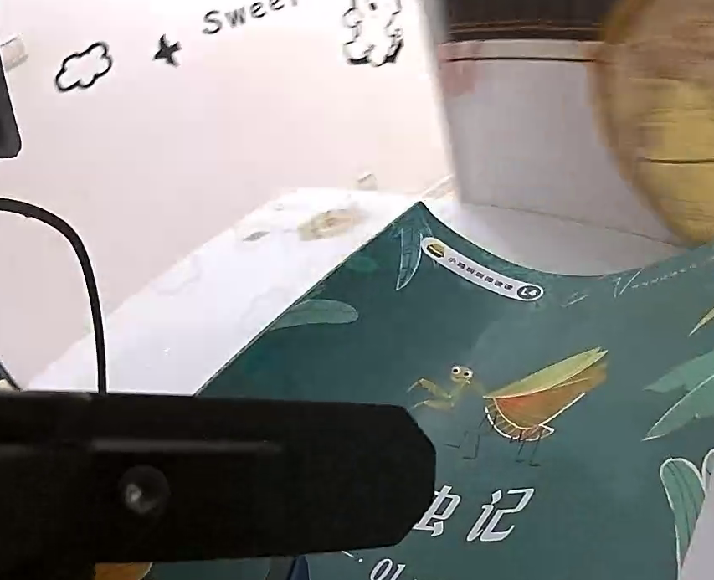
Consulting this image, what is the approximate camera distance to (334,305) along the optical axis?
19.8cm

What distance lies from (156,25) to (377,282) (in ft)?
4.96

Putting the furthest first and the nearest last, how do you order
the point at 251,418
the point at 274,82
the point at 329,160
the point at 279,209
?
the point at 329,160 > the point at 274,82 > the point at 279,209 > the point at 251,418

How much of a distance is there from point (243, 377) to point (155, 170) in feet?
4.73

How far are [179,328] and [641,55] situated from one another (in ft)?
1.49

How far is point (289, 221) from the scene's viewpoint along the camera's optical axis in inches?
25.83

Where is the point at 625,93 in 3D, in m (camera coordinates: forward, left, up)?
(0.257, -0.149, 0.124)

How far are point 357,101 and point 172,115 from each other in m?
0.78

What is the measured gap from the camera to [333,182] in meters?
1.98

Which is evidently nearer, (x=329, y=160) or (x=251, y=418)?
(x=251, y=418)

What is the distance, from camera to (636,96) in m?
0.24

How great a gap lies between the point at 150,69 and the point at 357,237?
3.846ft

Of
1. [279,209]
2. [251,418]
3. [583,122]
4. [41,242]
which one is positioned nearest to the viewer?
[251,418]

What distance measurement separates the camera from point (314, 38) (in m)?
1.75

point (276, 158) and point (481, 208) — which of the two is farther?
point (276, 158)

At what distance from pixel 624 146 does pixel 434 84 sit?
0.28 meters

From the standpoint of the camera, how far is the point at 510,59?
0.45 meters

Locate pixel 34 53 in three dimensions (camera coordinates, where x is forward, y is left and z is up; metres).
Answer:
(1.092, 0.842, 0.703)

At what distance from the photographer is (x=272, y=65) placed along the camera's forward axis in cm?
165.6

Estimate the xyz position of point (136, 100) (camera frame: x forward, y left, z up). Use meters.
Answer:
(1.346, 0.629, 0.588)

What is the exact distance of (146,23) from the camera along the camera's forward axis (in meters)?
1.30

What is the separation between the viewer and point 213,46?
1.48m
